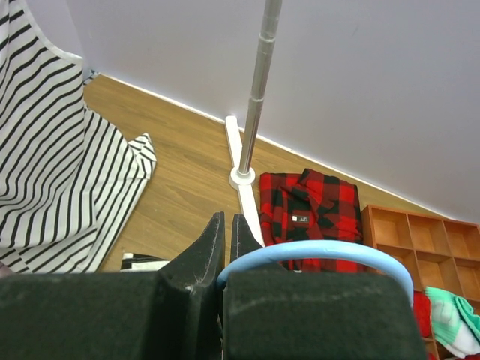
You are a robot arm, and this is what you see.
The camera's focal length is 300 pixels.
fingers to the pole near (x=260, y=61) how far The gap is 32.9cm.
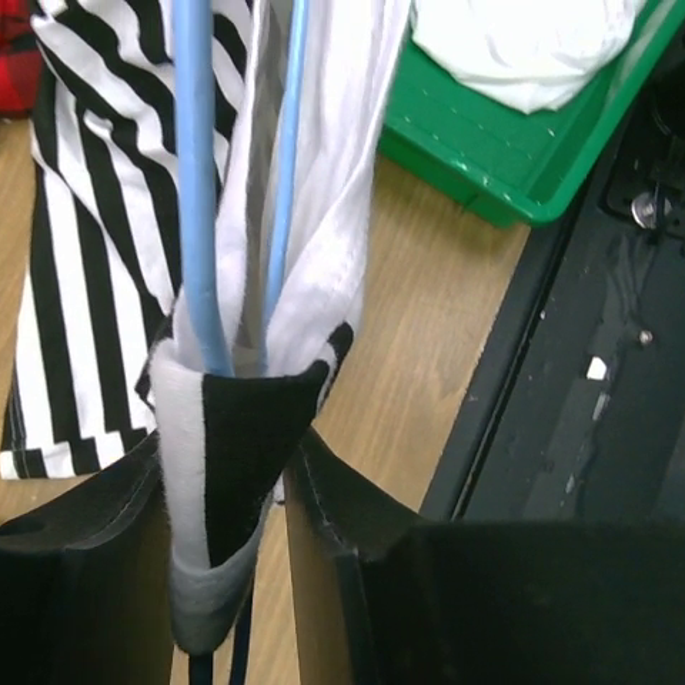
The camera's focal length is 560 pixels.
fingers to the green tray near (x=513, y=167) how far The gap is 38.3cm.
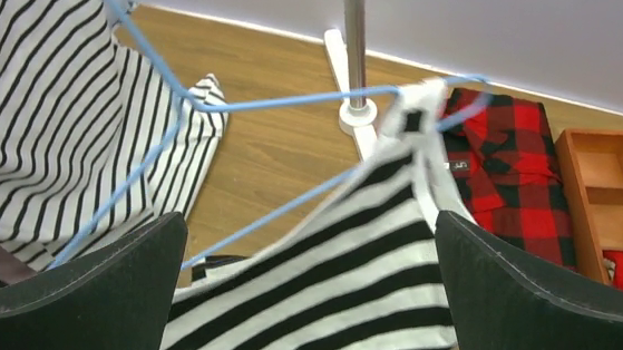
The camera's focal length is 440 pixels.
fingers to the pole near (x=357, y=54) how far The gap is 42.5cm.
